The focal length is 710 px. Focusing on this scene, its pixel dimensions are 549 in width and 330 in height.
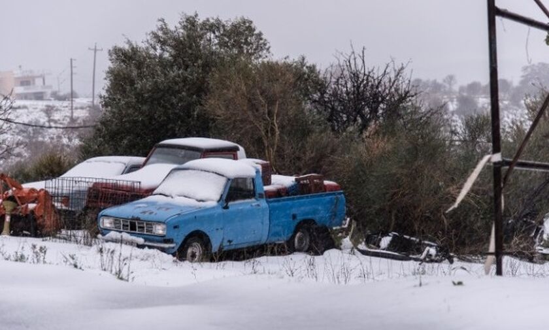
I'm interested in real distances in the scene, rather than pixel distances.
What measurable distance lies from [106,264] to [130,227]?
219 cm

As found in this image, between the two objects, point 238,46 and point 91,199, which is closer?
point 91,199

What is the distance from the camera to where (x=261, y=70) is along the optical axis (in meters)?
23.5

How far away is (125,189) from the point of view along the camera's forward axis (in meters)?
14.6

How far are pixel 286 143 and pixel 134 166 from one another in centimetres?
574

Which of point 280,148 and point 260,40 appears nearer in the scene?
point 280,148

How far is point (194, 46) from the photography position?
27.7 meters

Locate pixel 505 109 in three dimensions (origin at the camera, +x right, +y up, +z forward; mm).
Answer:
(26081, 6271, 79688)

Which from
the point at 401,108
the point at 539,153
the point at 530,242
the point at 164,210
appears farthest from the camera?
the point at 401,108

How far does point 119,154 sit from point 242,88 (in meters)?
7.01

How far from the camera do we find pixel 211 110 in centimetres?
2336

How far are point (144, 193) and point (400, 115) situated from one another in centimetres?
1481

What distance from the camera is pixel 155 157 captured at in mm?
16391

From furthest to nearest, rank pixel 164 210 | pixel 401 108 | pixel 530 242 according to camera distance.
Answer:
pixel 401 108, pixel 530 242, pixel 164 210

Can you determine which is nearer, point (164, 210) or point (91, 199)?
point (164, 210)

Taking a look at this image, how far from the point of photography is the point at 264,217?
12.6 meters

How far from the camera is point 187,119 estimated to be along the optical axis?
1025 inches

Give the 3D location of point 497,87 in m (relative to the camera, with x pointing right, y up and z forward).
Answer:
(1.81, 0.63, 5.75)

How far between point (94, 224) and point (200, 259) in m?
3.57

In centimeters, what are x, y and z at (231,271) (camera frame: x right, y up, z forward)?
(-57, -142, 944)

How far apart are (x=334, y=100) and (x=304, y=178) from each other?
13619mm

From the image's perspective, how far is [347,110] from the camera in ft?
90.3

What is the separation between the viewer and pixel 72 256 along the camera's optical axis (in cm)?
867
